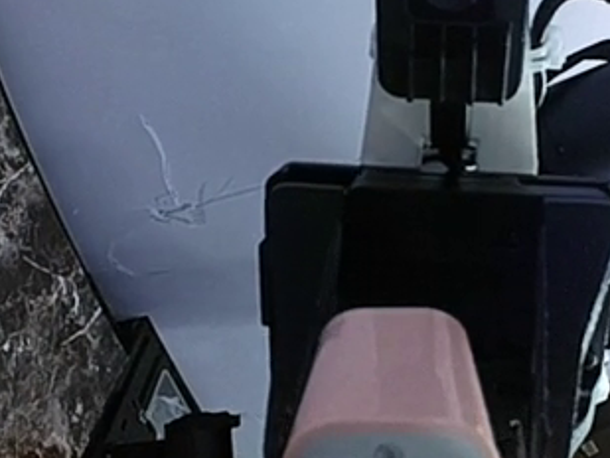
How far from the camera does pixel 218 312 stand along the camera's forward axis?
2.561 feet

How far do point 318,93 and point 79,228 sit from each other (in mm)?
314

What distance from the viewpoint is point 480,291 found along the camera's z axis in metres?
0.174

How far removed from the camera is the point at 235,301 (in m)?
0.771

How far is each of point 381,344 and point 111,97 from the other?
2.044ft

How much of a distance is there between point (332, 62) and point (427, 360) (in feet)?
1.859

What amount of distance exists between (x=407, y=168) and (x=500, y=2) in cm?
6.0

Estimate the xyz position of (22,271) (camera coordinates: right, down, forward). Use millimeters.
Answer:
(-254, 43, 577)

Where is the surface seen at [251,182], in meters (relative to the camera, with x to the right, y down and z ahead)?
(-0.055, -0.047, 0.700)

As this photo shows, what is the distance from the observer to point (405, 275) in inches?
6.90

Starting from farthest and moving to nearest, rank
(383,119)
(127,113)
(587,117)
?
(127,113)
(587,117)
(383,119)

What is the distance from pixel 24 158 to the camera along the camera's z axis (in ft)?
2.035

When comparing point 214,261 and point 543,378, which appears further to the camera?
point 214,261

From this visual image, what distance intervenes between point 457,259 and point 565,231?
32 mm

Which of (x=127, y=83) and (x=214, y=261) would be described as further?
(x=214, y=261)

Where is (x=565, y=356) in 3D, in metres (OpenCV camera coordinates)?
(0.052, 0.027, 0.128)

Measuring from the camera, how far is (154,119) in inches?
26.65

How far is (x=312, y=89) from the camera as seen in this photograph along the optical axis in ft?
2.129

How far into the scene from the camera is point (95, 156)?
2.301ft

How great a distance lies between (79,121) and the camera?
68.5 cm

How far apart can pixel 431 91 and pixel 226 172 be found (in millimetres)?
548

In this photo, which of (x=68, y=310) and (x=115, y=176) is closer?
(x=68, y=310)

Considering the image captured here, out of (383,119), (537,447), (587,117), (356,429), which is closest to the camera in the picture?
(356,429)
